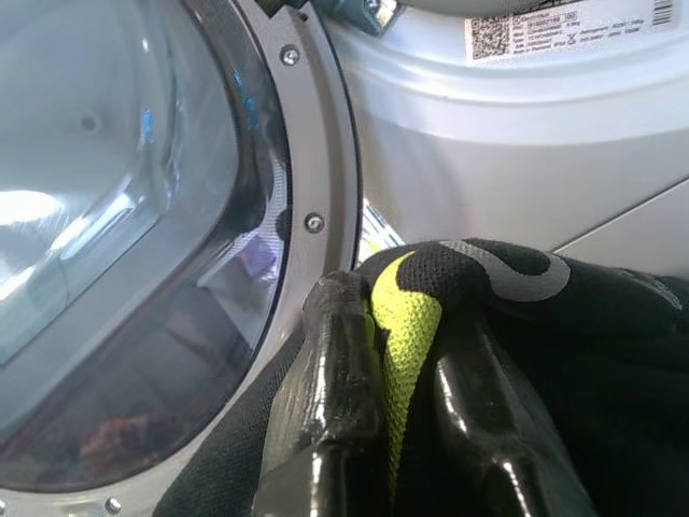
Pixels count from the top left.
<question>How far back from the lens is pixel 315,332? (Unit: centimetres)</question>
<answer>about 6.9 cm</answer>
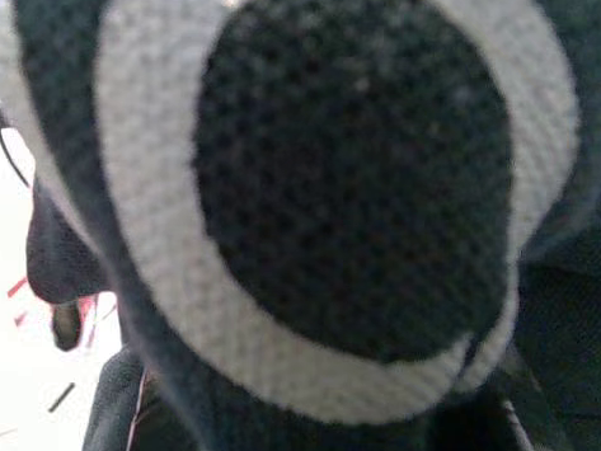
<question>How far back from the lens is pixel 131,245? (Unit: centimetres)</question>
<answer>about 6.2 cm</answer>
